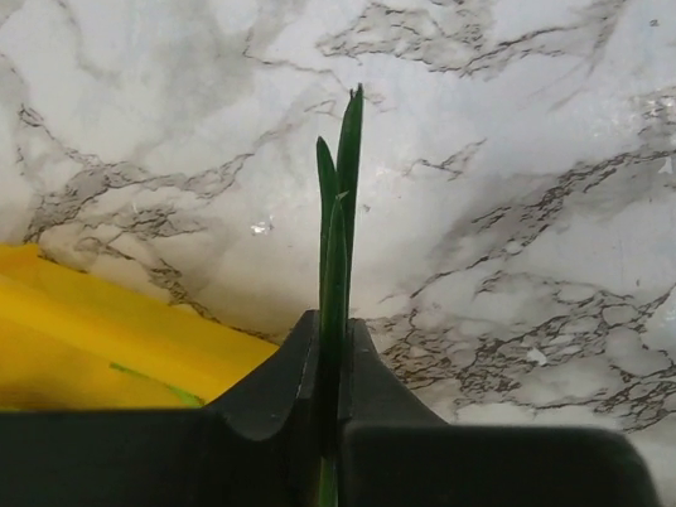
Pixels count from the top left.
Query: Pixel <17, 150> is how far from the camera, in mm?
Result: 248 mm
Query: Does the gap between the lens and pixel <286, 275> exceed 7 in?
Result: yes
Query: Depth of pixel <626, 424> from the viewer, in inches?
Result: 7.7 in
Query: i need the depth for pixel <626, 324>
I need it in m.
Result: 0.188 m
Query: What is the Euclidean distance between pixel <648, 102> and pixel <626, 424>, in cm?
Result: 12.7 cm
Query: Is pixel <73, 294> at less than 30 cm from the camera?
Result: yes
